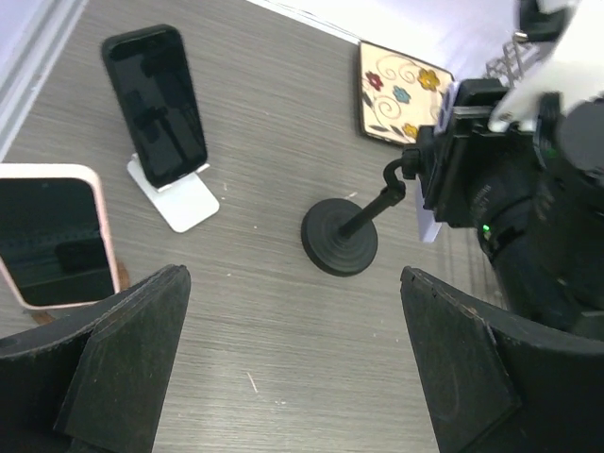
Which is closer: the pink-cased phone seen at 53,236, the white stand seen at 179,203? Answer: pink-cased phone
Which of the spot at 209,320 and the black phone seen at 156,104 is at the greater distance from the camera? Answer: spot at 209,320
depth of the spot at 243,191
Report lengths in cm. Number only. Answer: 49.5
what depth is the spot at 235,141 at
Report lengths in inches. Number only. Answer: 20.4
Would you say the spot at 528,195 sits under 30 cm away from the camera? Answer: yep
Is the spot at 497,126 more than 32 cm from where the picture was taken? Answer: nope
